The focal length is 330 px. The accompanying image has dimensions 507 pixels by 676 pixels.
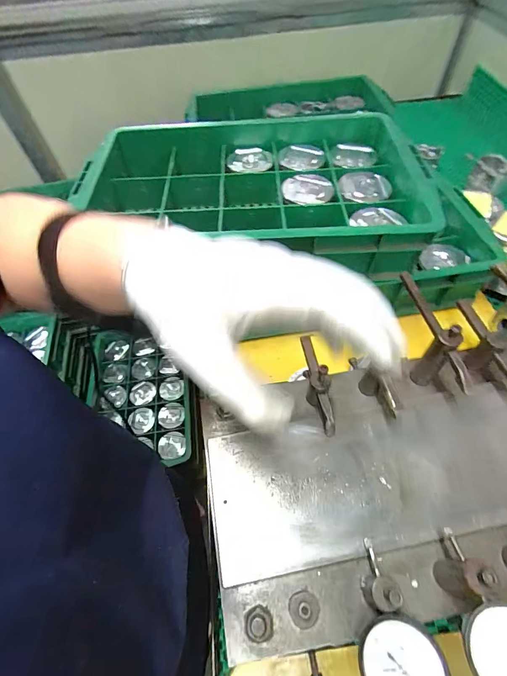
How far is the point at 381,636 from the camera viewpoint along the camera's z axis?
0.226 metres

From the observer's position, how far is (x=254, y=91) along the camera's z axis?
0.894m

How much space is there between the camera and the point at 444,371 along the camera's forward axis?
34.7cm

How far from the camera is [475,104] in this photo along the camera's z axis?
3.238 feet

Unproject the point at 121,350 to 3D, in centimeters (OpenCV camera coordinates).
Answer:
(-47.8, 4.5, 118.7)

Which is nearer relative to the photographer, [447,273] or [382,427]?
[382,427]

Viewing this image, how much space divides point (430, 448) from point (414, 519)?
0.225ft

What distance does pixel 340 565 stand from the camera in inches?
10.83

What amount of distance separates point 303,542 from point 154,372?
92.4cm

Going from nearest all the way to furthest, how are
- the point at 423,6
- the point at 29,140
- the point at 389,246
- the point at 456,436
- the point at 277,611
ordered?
the point at 277,611 < the point at 456,436 < the point at 389,246 < the point at 29,140 < the point at 423,6

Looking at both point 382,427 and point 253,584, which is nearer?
point 253,584

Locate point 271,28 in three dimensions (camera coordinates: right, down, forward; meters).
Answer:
(0.058, -0.985, 1.044)

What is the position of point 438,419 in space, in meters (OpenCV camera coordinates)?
(0.187, 0.083, 0.332)

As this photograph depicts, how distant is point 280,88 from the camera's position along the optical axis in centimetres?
88.1

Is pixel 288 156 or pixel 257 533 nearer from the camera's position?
pixel 257 533

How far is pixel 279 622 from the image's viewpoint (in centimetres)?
25.6

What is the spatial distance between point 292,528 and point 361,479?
0.250 ft

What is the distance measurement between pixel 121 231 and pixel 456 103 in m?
1.228

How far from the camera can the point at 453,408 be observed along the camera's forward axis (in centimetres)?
33.9

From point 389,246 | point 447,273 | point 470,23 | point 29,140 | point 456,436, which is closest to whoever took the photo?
point 456,436

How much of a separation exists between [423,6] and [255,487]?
5.847ft

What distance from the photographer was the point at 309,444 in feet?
1.062

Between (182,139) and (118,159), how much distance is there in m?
0.140
